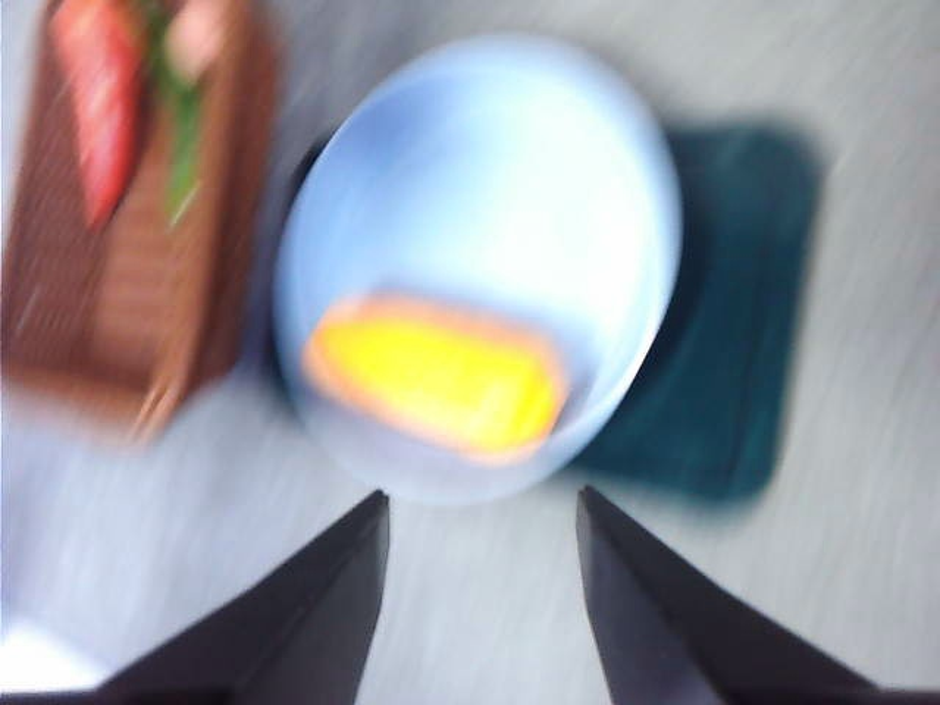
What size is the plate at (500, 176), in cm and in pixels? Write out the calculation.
Real span ≈ 23.4 cm
Edges: (367, 482), (581, 55)
Span in the image = √((581 − 367)² + (482 − 55)²) = 478 px
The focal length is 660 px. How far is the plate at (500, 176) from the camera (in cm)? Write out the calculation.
Distance = focal length × real span ÷ span in the image = 660 × 23.4 ÷ 478 = 32.3 cm
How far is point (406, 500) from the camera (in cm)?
33.2
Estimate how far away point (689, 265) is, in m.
0.272
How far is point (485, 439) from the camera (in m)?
0.259
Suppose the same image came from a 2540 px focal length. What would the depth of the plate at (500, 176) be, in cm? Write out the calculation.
Distance = focal length × real span ÷ span in the image = 2540 × 23.4 ÷ 478 = 124.3 cm
